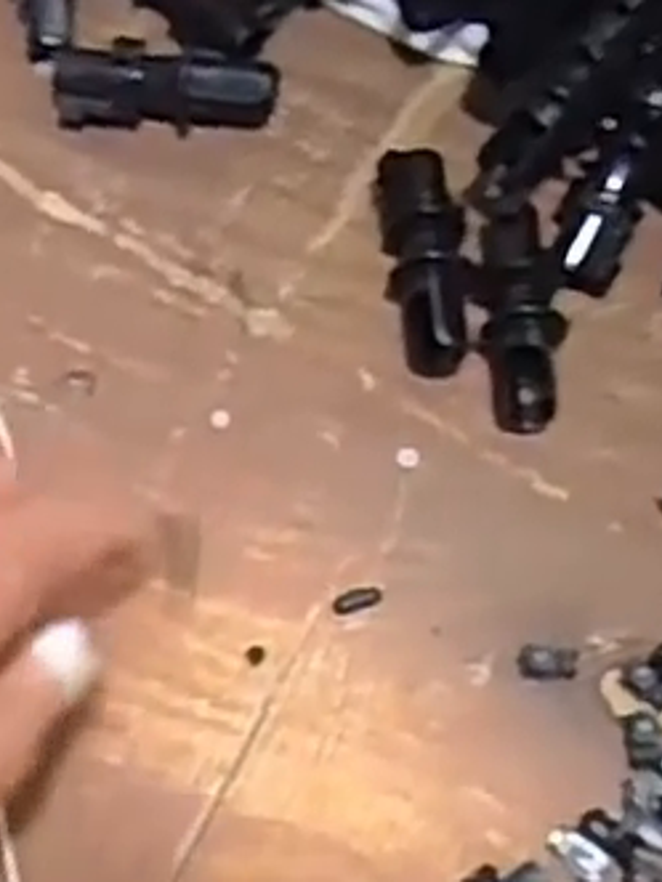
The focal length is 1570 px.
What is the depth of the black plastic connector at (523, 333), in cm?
45.0
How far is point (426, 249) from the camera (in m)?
0.45
